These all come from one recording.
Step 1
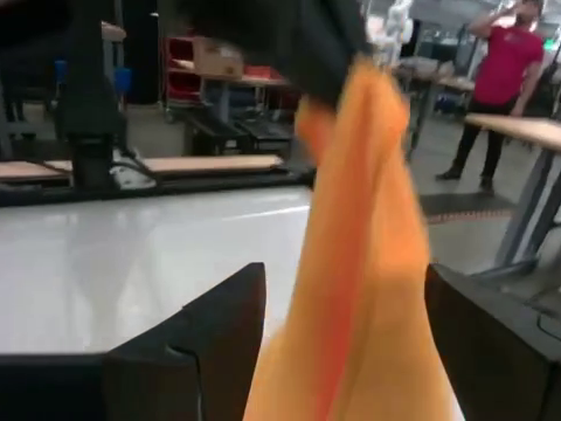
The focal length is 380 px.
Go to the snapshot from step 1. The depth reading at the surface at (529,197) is 7 ft.
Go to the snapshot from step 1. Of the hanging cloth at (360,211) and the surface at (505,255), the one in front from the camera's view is the hanging cloth at (360,211).
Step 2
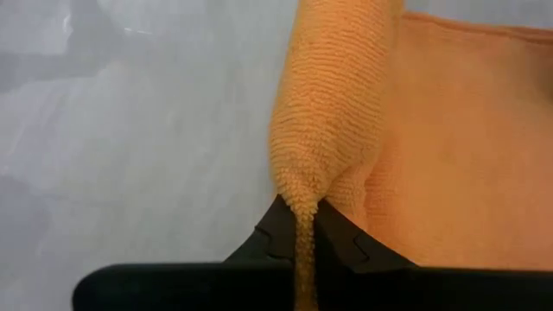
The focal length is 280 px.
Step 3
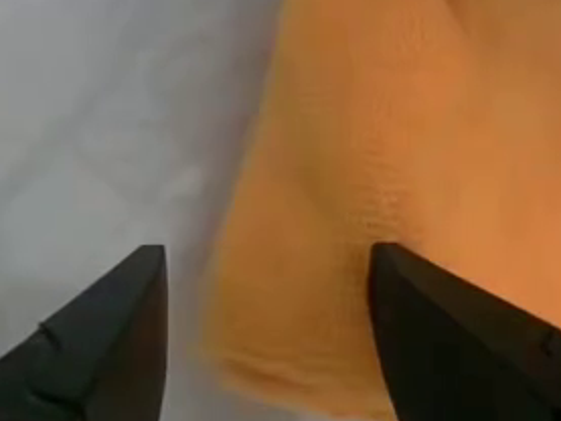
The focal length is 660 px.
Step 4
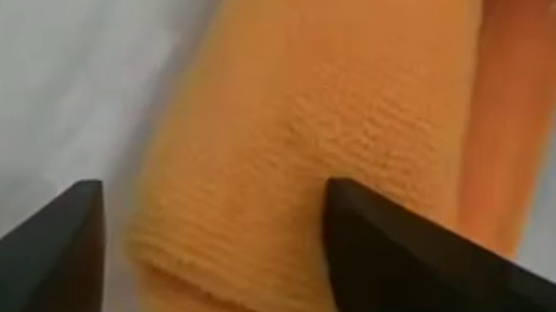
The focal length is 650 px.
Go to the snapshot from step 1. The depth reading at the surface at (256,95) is 12 ft.
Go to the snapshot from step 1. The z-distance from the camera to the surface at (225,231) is 2 ft.
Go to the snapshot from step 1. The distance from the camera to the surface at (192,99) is 12 ft.
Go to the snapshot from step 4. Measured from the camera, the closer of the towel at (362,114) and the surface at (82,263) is the surface at (82,263).
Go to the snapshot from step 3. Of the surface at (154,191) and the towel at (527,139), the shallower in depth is the surface at (154,191).
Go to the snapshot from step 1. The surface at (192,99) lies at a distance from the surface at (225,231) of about 11 ft.
